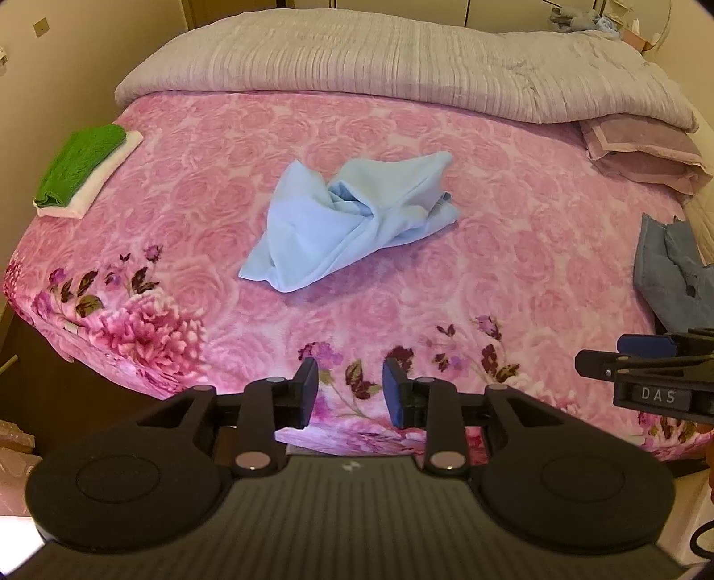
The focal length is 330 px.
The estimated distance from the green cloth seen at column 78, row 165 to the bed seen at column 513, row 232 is 101.3 cm.
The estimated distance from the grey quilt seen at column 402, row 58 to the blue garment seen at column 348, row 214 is 59.9 cm.
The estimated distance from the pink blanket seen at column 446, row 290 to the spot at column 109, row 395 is 127.4 cm.
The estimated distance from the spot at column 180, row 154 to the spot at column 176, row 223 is 24.7 cm.
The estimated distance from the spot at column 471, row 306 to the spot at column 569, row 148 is 64.1 cm.
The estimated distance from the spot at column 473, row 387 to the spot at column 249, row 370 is 33.3 cm.
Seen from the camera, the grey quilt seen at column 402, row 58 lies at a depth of 75.1 cm.
